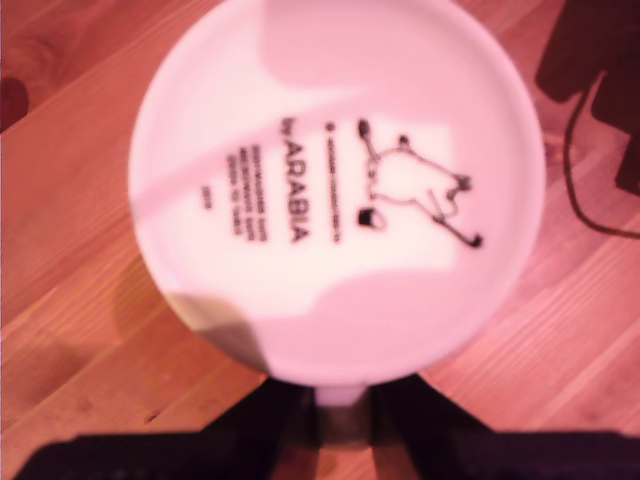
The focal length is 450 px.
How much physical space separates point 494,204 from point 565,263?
0.229 metres

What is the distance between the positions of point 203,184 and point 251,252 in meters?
0.015

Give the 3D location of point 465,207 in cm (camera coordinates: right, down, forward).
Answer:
(2.4, -0.8, 8.2)

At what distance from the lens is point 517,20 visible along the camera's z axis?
296 mm

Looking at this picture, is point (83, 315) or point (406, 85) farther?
point (83, 315)

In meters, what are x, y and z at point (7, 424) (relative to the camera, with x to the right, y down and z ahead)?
(-0.180, 0.098, 0.251)

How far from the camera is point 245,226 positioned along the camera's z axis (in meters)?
0.082

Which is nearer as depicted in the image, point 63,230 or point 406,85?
point 406,85

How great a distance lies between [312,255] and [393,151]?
24 millimetres

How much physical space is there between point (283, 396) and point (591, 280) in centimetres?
25.2

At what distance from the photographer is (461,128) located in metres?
0.083

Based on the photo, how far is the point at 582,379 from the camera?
10.68 inches

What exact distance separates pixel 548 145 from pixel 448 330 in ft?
0.827

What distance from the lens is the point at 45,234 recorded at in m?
0.265

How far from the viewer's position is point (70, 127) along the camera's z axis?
273 mm

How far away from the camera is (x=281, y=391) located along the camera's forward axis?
0.094 metres

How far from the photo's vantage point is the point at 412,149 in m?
0.083

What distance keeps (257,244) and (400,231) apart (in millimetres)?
26

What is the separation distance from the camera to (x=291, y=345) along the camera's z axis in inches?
3.14

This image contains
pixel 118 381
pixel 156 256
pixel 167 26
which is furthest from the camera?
pixel 167 26

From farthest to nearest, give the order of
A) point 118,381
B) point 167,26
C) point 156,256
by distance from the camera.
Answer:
point 167,26
point 118,381
point 156,256

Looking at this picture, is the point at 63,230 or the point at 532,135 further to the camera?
the point at 63,230

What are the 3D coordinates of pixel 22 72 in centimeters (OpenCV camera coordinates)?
(-18.7, -10.8, 27.5)
